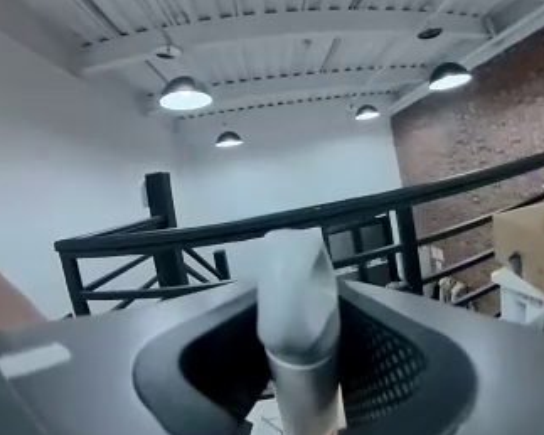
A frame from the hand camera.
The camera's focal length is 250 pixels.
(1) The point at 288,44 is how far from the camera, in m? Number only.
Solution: 3.016
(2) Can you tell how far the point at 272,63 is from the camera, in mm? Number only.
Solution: 3553
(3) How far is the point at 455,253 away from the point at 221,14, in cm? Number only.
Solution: 592.0
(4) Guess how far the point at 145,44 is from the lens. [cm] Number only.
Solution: 229.0
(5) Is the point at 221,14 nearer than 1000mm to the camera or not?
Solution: No.
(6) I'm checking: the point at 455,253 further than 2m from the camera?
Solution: Yes.
